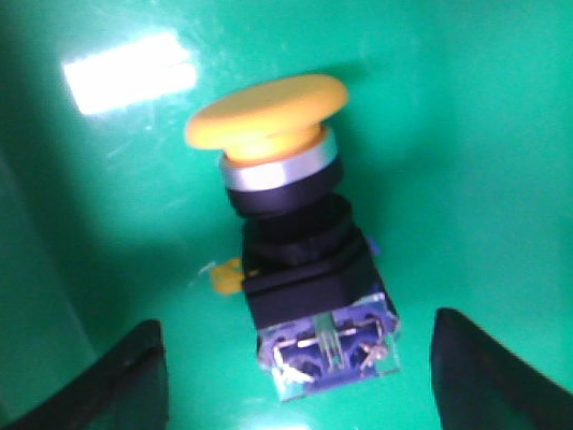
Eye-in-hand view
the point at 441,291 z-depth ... 16.2 centimetres.
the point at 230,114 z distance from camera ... 11.7 centimetres.
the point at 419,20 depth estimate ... 13.8 centimetres.
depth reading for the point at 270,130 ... 11.3 centimetres.
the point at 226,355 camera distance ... 16.5 centimetres.
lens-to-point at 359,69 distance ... 14.0 centimetres.
